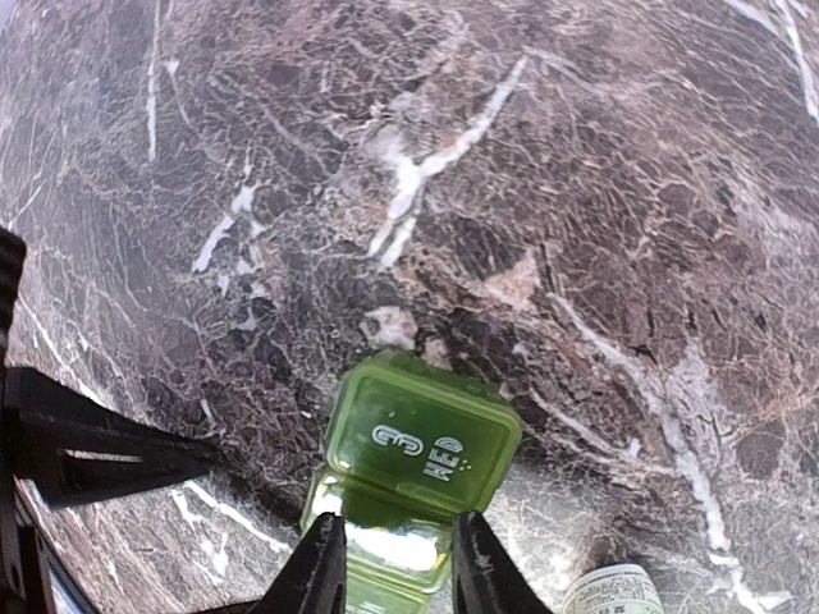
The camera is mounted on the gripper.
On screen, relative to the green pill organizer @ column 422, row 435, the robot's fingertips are lower.
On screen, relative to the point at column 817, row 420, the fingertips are lower.
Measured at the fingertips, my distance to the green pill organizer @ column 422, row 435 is 2.5 cm.
